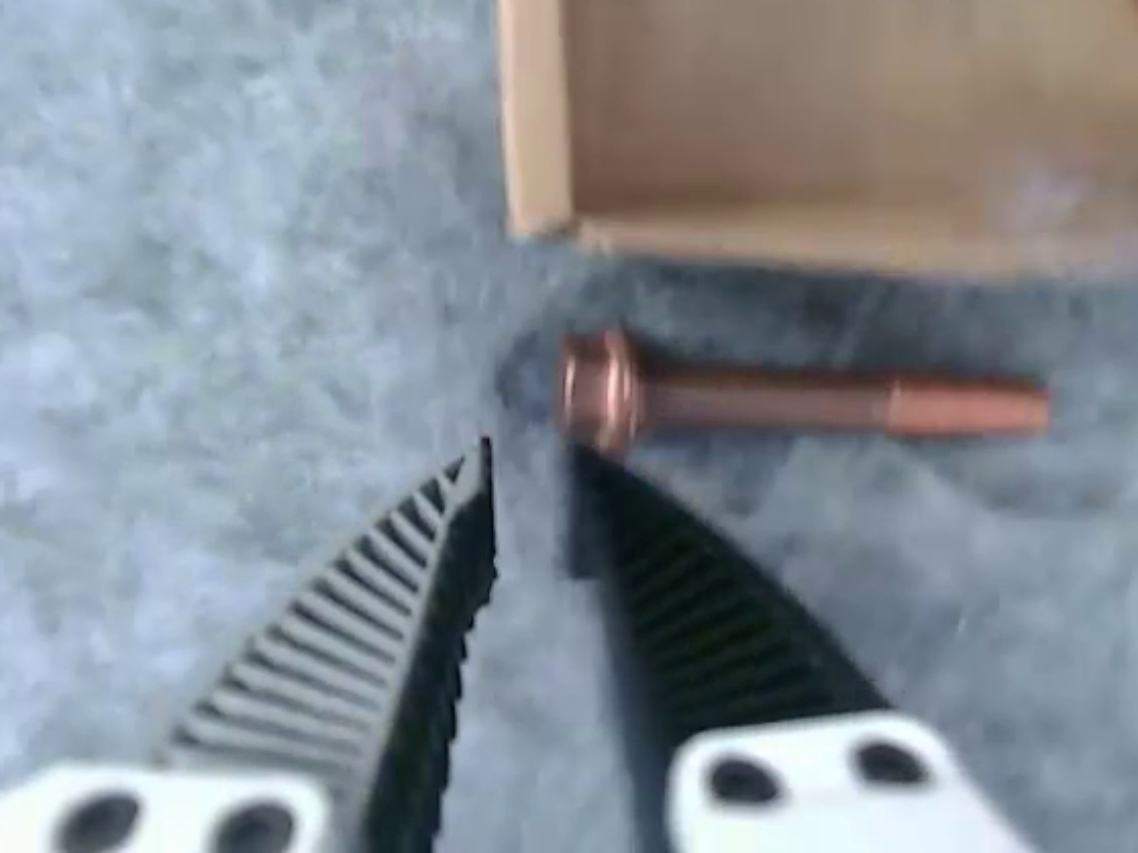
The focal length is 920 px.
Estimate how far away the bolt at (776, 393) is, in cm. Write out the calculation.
Actual size ~ 6.9 cm
Edge pixels: (561, 393), (1047, 393)
Apparent size = 1047 - 561 = 486 px
Depth = focal length * actual size / apparent size = 920 * 6.9 / 486 = 13.1 cm
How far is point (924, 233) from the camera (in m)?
0.096
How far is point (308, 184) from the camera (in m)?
0.121
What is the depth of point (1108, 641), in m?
0.143
